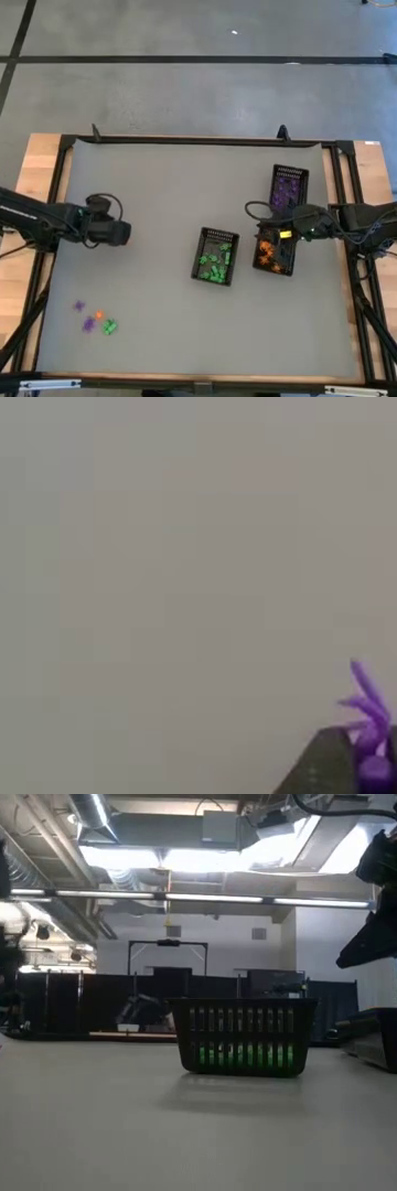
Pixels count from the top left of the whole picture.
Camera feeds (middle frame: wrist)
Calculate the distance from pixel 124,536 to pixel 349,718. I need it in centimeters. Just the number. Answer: 5.9
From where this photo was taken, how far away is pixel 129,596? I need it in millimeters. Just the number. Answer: 143
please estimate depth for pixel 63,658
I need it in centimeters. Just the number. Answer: 14.0
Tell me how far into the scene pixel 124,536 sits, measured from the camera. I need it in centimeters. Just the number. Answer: 14.6
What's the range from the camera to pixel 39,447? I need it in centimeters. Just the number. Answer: 15.3
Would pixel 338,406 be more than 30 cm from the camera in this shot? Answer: No.
